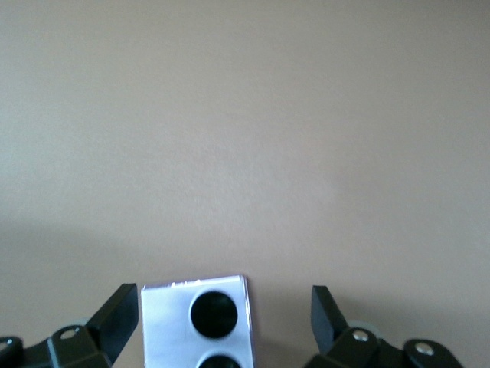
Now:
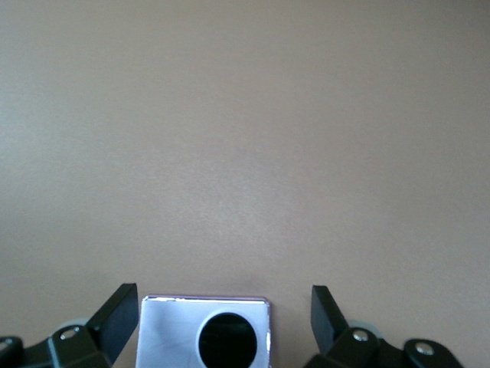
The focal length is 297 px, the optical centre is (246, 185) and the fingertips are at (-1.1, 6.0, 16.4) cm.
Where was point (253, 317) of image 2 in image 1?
[232, 292]
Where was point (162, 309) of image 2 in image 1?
[158, 295]
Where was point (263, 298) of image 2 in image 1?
[241, 275]
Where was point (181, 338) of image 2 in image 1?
[177, 317]
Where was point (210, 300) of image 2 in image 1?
[196, 282]
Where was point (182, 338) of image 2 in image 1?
[178, 317]
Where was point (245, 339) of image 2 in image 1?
[227, 311]
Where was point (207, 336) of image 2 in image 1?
[197, 312]
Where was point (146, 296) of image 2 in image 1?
[143, 287]
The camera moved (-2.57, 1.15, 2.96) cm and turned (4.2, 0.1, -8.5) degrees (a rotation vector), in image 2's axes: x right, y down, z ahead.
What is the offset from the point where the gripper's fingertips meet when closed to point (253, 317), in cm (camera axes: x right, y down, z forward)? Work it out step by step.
Match in image 1: (232, 292)
Lens distortion: small
Without the rotation = (232, 292) rotated by (-4.2, -0.1, 8.5) degrees = (213, 314)
Parallax in x = 213 - 253 = -40 px
Pixels from centre = 213 - 246 = -33 px
Depth = (focal length × move right - pixels from centre × move ahead) / parallax = (297 × (-2.57) - (-33) × 2.96) / (-40) = (-763.29 - (-97.68)) / (-40) = -665.61 / (-40) = 16.6 cm
Right of the camera = (x - centre x) × depth / focal length = (253 - 246) × 16.6 / 297 = 0.4 cm
Down from the camera = (y - centre y) × depth / focal length = (317 - 185) × 16.6 / 297 = 7.4 cm
Offset = (right, down, depth) - fingertips = (0.4, 7.4, 16.6) - (-1.1, 6.0, 16.4) = (1.5, 1.4, 0.2) cm
If I closed now, would that point be between the fingertips? maybe
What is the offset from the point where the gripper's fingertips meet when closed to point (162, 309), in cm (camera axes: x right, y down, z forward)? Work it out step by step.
Match in image 1: (158, 295)
Lens distortion: small
Without the rotation = (158, 295) rotated by (-4.2, -0.1, 8.5) degrees = (137, 306)
Parallax in x = 137 - 162 = -25 px
Pixels from centre = 137 - 246 = -109 px
Depth = (focal length × move right - pixels from centre × move ahead) / parallax = (297 × (-2.57) - (-109) × 2.96) / (-25) = (-763.29 - (-322.64)) / (-25) = -440.65 / (-25) = 17.6 cm
Right of the camera = (x - centre x) × depth / focal length = (162 - 246) × 17.6 / 297 = -5.0 cm
Down from the camera = (y - centre y) × depth / focal length = (309 - 185) × 17.6 / 297 = 7.3 cm
Offset = (right, down, depth) - fingertips = (-5.0, 7.3, 17.6) - (-1.1, 6.0, 16.4) = (-3.9, 1.3, 1.2) cm
If I closed now, would that point be between the fingertips? maybe
